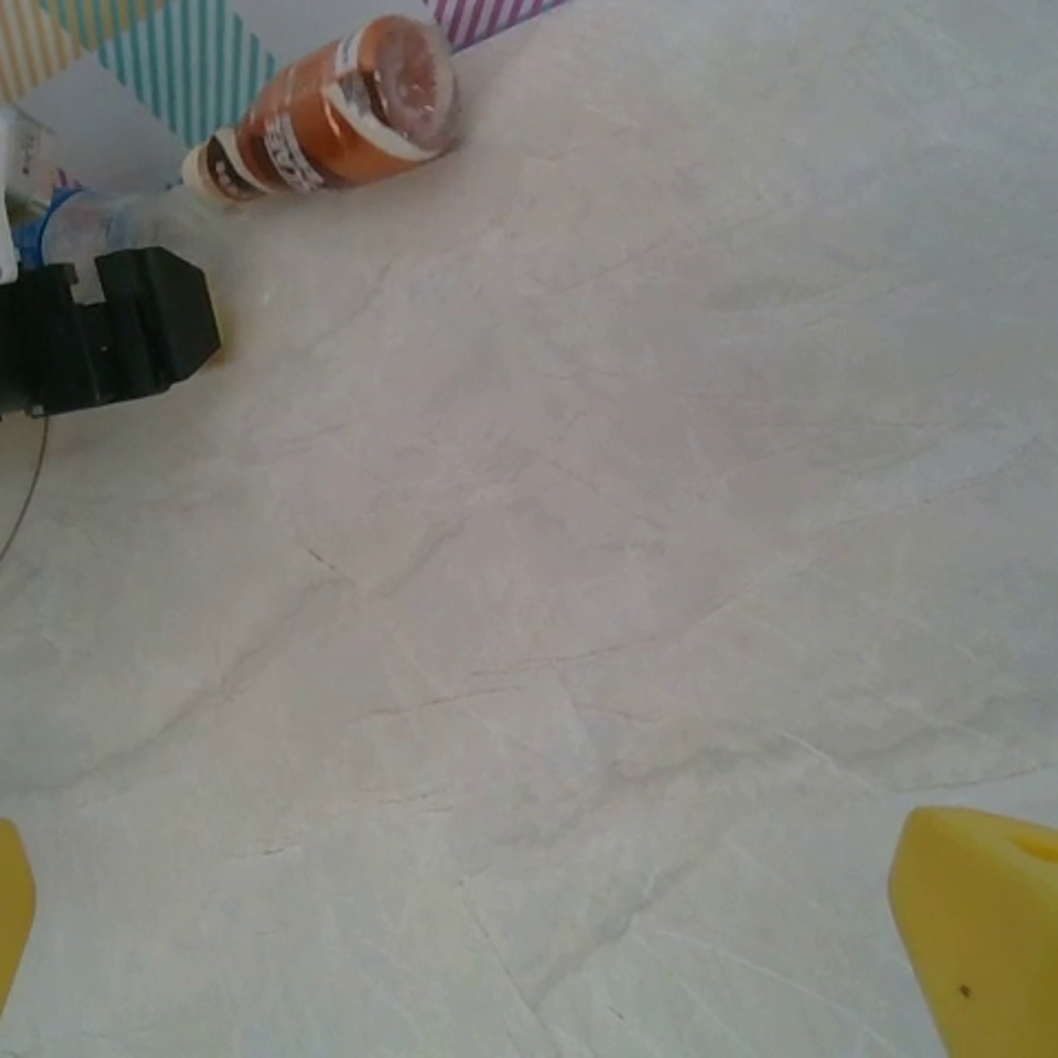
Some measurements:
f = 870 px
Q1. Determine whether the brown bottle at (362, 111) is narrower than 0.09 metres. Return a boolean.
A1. true

